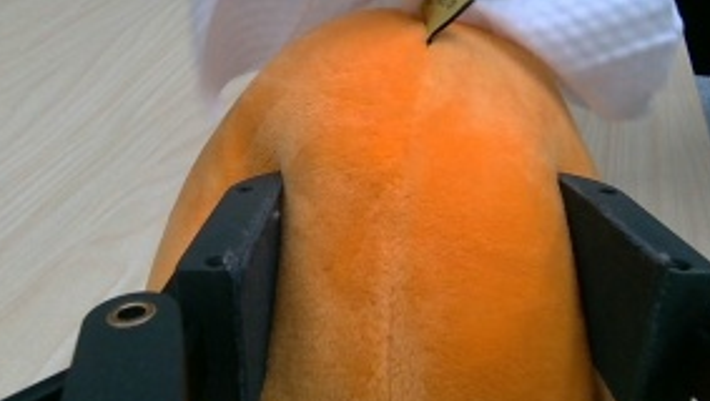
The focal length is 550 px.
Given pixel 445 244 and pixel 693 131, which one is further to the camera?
pixel 693 131

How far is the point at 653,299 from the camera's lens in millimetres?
69

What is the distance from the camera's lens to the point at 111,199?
0.248 metres

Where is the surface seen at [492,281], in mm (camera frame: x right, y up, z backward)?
(20, -12, -77)

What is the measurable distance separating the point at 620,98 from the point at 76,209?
222mm

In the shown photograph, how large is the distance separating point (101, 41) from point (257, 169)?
32.5 cm

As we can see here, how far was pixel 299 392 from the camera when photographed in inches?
2.96

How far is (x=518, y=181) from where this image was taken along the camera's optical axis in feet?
0.275

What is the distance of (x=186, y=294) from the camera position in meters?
0.068

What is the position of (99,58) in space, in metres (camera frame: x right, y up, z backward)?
(-0.162, 0.090, -0.347)

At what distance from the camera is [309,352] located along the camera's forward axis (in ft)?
0.250

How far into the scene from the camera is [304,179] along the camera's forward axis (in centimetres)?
8.8

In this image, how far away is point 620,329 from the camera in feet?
0.250

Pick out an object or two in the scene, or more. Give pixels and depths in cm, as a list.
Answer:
- orange plush toy (405, 254): 7.7 cm

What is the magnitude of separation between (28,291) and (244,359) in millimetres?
177

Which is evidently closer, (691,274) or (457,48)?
(691,274)

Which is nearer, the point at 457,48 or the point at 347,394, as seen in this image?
the point at 347,394
